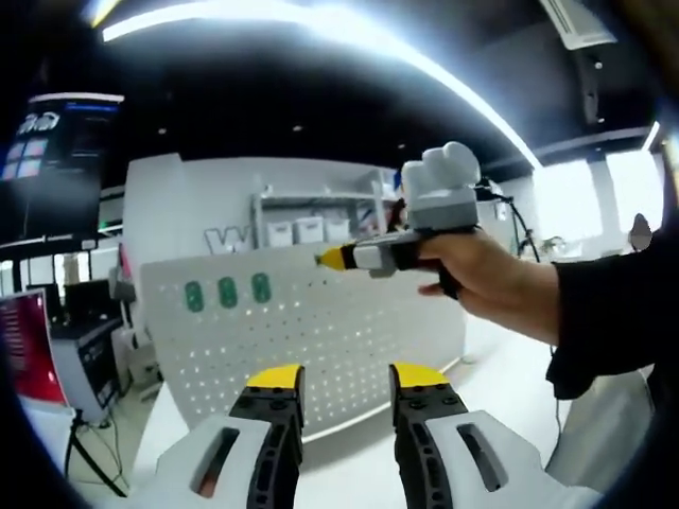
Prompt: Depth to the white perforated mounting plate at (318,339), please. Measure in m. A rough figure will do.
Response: Roughly 0.36 m from the viewpoint.

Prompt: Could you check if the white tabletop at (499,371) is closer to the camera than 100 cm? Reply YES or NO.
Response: YES

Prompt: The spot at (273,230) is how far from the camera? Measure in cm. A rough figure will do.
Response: Estimated at 214 cm.

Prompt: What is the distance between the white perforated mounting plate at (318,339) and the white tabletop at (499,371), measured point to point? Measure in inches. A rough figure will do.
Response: About 19 in apart.

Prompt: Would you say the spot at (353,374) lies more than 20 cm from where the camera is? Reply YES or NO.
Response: YES

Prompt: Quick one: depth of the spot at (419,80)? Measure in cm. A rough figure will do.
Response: About 177 cm from the camera.

